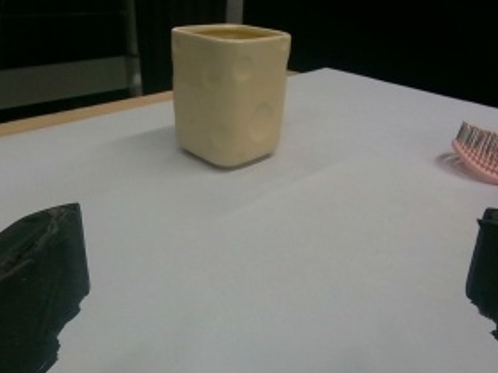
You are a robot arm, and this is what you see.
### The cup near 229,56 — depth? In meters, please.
0.292 meters.

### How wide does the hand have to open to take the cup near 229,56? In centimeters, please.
9.8 centimeters.

